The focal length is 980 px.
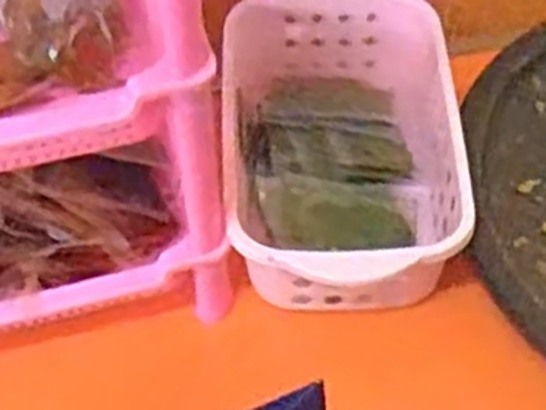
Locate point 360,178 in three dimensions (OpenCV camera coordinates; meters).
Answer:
(0.058, -0.017, 0.659)

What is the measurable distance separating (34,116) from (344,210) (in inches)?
9.34

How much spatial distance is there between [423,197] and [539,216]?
7.8 centimetres

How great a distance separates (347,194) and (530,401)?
0.183 m

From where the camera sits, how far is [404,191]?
2.144ft

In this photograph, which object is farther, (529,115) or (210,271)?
(529,115)

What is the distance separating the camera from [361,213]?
64.7 centimetres

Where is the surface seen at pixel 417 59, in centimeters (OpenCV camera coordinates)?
(9.9, -9.8, 67.9)

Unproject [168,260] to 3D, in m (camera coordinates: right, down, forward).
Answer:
(-0.061, 0.033, 0.577)

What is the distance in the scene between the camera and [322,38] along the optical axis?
2.344 ft

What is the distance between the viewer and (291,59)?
712mm

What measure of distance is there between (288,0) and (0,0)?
8.88 inches

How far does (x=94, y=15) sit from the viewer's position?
521 mm

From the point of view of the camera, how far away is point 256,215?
0.638 meters

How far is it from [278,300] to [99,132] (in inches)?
6.55

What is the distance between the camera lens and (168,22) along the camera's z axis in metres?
0.436

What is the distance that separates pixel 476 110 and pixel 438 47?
0.048 meters

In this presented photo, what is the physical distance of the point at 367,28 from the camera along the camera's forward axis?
70.5 centimetres

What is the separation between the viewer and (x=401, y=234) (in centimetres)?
64.2
